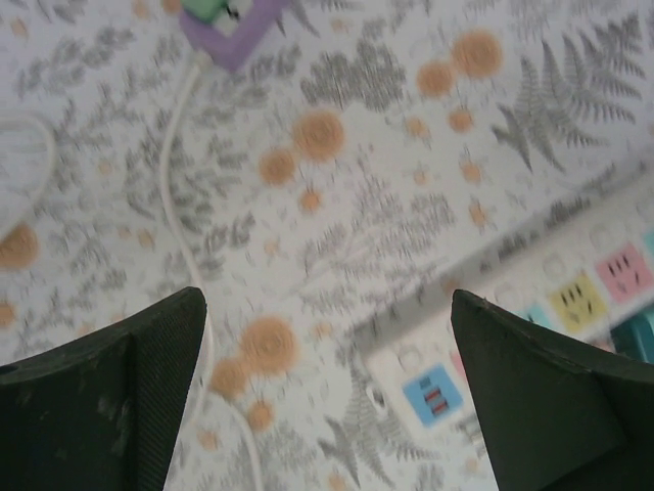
Quick sanity check: is the white power strip @ [582, 280] closer than 10 cm to the end effector tips? Yes or no? no
Determine the axial distance between the fingertips and the purple socket strip @ [228, 51]. Use centimeters. Reply in plain English. Around 22.6 cm to go.
how much left or right till im lined up with the purple socket strip @ [228, 51]
Use centimeters. Reply in plain English. Looks like 7.6 cm left.
